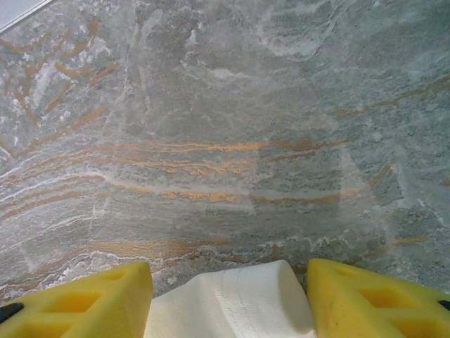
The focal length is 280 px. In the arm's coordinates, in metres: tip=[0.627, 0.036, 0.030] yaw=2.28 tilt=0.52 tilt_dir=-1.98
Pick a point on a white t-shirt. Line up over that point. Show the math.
White t-shirt: at (232, 303)
Spot straight below the gripper: (229, 273)
Error right in the picture: about 0.003 m
Error up in the picture: about -0.006 m
Picture right, in the arm's axes = (cos(yaw), sin(yaw)) = (cos(2.28), sin(2.28)) = (-0.651, 0.759)
Picture up, in the arm's axes = (-sin(yaw), cos(yaw)) = (-0.759, -0.651)
Move = error right * picture right + error up * picture up = 0.003 * (-0.651, 0.759) + (-0.006) * (-0.759, -0.651) = (0.003, 0.006) m
Goal = tip + move = (0.627, 0.036) + (0.003, 0.006) = (0.630, 0.042) m
Distance to move = sqrt(0.003^2 + 0.006^2) = 0.007 m
Lined up before the move (within 0.02 m)? 0.007 < 0.02, so yes
